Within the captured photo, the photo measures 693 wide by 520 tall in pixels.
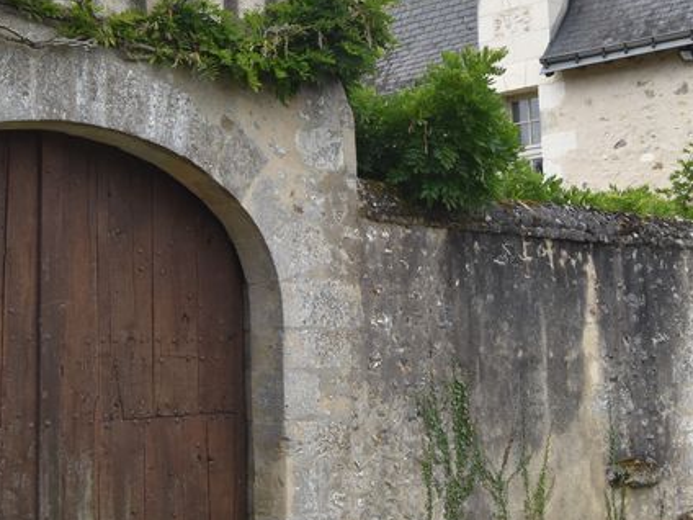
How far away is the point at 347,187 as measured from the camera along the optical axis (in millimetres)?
6134

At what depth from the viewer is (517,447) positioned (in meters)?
7.03

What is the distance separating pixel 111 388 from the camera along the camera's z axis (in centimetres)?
537

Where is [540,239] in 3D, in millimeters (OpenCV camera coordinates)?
(1144, -125, 7290)

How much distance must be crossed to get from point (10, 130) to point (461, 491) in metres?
3.05

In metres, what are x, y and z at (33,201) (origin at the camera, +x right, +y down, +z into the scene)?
(-1.31, -0.25, 5.16)

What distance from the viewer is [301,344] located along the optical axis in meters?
5.87

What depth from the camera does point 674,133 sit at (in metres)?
10.3

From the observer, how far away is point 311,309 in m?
5.92

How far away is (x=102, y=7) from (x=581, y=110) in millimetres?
6557

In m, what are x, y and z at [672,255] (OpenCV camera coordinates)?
(2.27, -0.03, 8.59)

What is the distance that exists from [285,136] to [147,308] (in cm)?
105

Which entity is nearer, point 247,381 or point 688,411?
point 247,381

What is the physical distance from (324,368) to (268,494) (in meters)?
0.63

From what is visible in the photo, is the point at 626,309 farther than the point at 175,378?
Yes

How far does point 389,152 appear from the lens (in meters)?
6.45

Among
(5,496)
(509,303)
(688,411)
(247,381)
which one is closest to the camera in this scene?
(5,496)

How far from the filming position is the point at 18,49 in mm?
4908

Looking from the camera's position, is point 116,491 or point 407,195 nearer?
point 116,491

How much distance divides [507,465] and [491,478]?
0.18m

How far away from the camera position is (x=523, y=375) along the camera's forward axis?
7101 millimetres

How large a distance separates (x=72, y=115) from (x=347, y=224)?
162cm

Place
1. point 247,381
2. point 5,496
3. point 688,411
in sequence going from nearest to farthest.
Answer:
point 5,496 < point 247,381 < point 688,411
